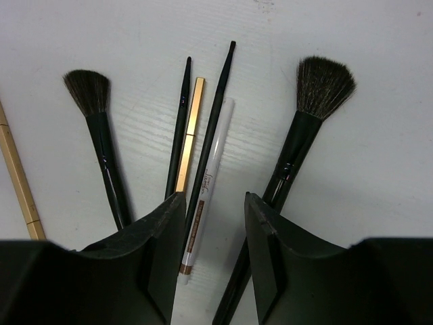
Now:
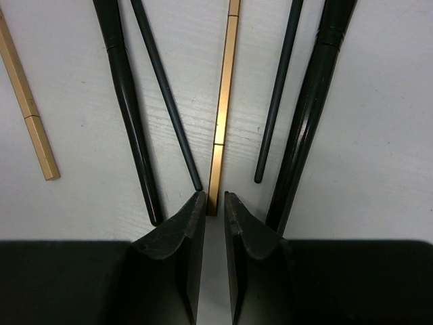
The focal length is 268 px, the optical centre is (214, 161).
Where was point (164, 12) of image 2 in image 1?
[148, 133]
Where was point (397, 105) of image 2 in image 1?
[343, 221]
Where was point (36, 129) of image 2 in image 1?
[36, 233]
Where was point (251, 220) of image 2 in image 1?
on the gripper
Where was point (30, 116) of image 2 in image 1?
[32, 222]
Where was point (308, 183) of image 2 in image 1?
hidden
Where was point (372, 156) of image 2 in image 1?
hidden
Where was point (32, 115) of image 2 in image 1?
[34, 221]
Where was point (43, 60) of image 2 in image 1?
[43, 170]
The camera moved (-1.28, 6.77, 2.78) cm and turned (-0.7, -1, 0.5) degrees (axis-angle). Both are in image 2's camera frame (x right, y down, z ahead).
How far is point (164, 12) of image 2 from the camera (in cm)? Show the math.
In image 1: (148, 133)
Lens distortion: small
With the camera's turn undone = (148, 133) rotated by (0.7, 1, -0.5) degrees = (153, 130)
Shift in y = 130 - 12 = 118 px
Pixels from centre = 130 - 161 = -31 px
Depth = (focal length · move down - pixels from centre · move ahead) / shift = (268 · 6.77 - (-31) · 2.78) / 118 = (1814.36 - (-86.18)) / 118 = 1900.54 / 118 = 16.1 cm
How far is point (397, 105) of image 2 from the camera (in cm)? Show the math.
In image 1: (343, 221)
Lens distortion: small
With the camera's turn undone = (343, 221) rotated by (0.7, 1, -0.5) degrees = (349, 217)
Shift in y = 217 - 105 = 112 px
Pixels from centre = 217 - 161 = 56 px
Depth = (focal length · move down - pixels from centre · move ahead) / shift = (268 · 6.77 - 56 · 2.78) / 112 = (1814.36 - 155.68) / 112 = 1658.68 / 112 = 14.8 cm
